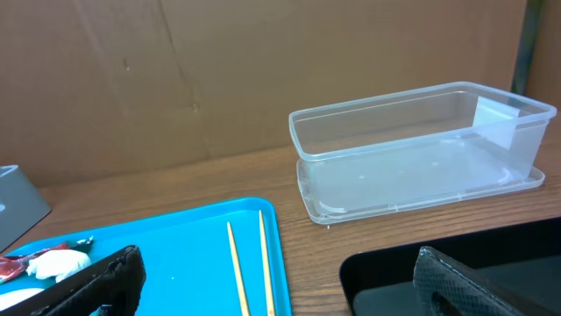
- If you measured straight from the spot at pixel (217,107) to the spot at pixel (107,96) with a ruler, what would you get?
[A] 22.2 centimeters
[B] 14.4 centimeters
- A
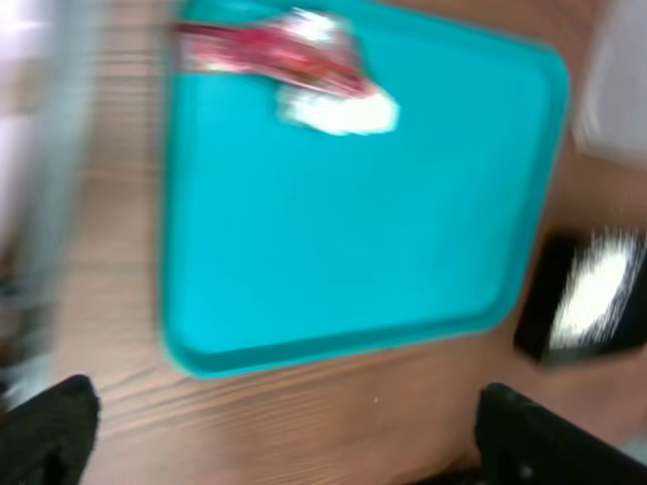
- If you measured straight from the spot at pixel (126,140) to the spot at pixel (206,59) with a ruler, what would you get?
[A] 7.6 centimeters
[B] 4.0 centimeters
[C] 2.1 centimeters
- A
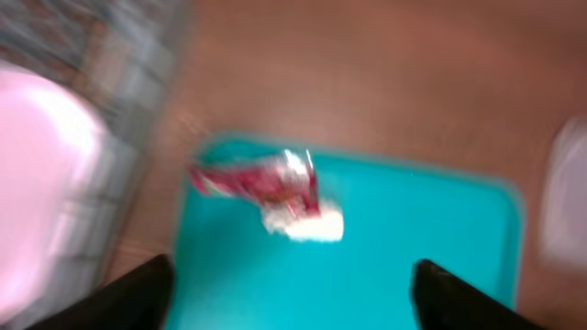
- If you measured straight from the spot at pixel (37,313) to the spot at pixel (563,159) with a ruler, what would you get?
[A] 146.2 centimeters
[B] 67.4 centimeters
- B
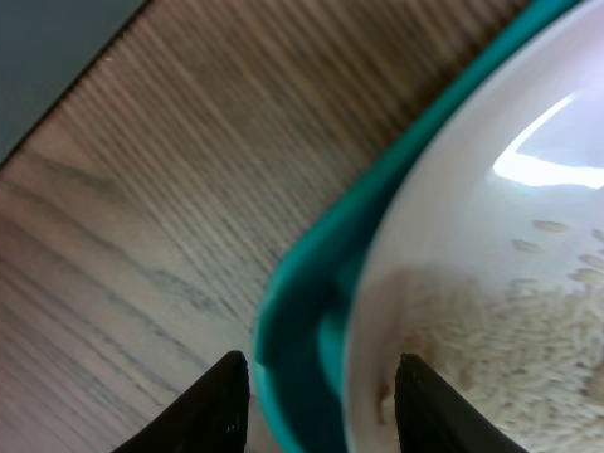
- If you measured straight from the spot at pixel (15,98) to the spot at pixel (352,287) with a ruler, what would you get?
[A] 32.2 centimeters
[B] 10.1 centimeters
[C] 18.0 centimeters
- B
